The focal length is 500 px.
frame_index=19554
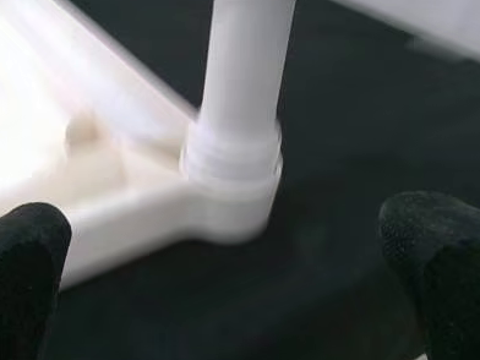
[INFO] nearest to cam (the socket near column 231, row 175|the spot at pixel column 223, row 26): the spot at pixel column 223, row 26
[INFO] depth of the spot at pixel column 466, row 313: 8 centimeters
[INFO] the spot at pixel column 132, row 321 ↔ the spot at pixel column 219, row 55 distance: 12 centimeters
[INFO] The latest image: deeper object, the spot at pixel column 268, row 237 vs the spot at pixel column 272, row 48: the spot at pixel column 268, row 237
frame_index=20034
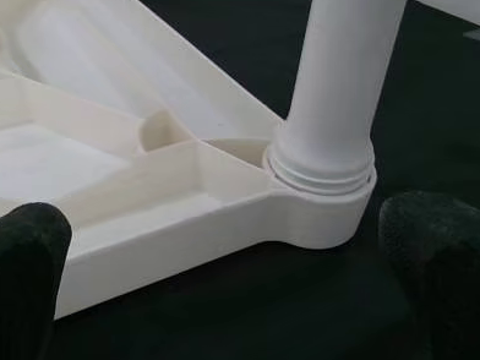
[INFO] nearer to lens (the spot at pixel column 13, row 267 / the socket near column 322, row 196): the spot at pixel column 13, row 267
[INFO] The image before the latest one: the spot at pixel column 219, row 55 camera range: 21 centimeters
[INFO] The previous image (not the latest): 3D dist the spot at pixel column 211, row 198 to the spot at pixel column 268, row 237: 5 centimeters
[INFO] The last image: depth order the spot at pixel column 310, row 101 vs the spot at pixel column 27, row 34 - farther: the spot at pixel column 27, row 34
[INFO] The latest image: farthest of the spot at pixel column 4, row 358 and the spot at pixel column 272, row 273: the spot at pixel column 272, row 273
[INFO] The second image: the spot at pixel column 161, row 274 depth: 22 centimeters
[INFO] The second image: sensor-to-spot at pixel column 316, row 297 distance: 23 centimeters
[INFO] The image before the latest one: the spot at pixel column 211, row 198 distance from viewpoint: 24 centimeters
